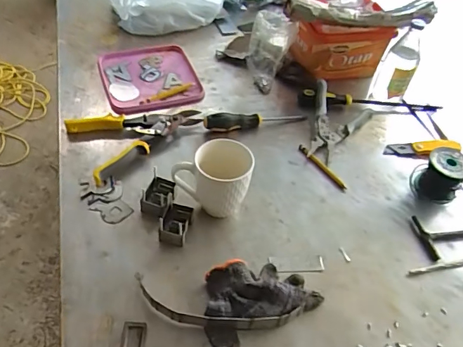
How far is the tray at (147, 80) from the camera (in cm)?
87.9
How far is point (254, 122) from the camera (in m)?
0.795
